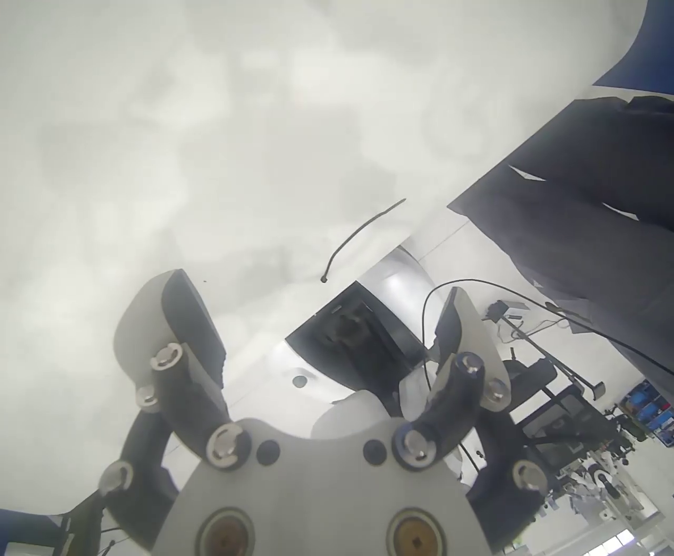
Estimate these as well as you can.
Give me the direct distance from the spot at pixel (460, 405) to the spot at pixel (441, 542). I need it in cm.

approximately 3.3 centimetres

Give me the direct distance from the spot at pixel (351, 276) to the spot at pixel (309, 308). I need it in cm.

approximately 5.0 centimetres

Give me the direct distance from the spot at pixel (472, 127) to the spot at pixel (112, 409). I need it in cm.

approximately 41.5 centimetres

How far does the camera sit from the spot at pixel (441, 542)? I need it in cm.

approximately 4.7 centimetres

